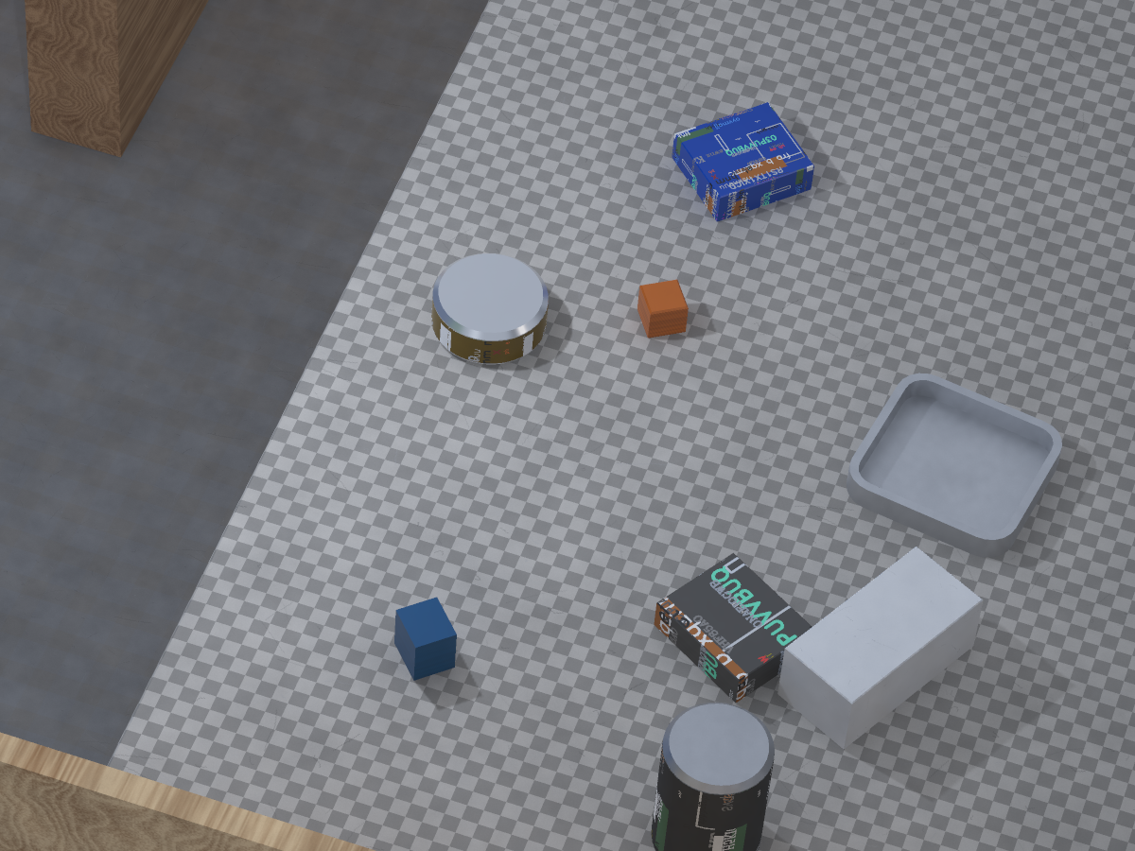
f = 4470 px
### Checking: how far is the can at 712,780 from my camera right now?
2.92 m

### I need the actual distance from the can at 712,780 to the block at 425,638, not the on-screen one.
0.26 m

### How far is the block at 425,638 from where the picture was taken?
3.07 m

